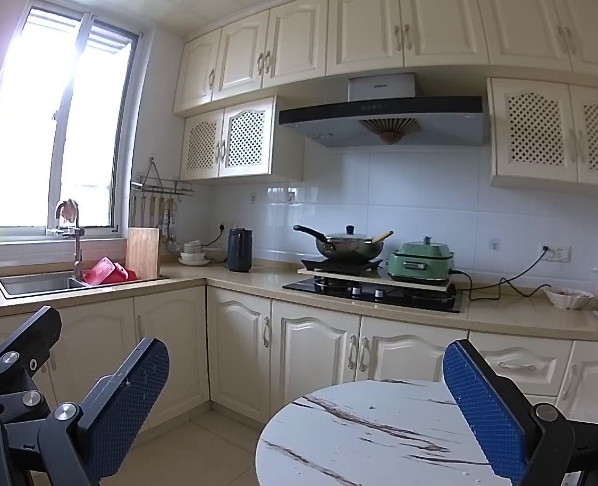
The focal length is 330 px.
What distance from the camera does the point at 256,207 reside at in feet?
6.816

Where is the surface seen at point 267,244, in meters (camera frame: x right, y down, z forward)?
(-0.197, 0.011, 2.034)

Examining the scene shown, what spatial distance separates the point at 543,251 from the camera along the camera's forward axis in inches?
49.63

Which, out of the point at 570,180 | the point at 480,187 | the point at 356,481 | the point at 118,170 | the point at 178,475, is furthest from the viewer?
the point at 118,170

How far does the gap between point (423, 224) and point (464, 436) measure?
1.228 meters

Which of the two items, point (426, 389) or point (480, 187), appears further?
point (480, 187)

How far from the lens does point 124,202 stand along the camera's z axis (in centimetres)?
171.5

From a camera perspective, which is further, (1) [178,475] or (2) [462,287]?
(2) [462,287]

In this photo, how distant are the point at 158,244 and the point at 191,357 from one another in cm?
57.0

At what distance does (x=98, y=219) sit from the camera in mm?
1650

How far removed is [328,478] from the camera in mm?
394

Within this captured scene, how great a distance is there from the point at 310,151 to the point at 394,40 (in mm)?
850

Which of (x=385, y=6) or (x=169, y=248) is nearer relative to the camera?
(x=385, y=6)

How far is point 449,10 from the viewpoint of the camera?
105.0 cm

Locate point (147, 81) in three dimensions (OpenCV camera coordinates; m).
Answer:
(-0.942, -1.006, 1.712)

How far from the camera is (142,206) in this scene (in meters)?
1.786

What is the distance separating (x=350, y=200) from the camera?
1768mm

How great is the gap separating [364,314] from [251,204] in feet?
3.935

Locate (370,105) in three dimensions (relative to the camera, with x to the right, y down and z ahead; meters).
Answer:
(0.285, -0.549, 1.212)

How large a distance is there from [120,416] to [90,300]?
1.189 metres

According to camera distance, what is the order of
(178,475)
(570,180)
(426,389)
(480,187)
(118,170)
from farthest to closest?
(118,170) > (480,187) > (178,475) > (570,180) > (426,389)

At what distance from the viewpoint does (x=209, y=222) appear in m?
2.234

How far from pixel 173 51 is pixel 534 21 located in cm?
210.0
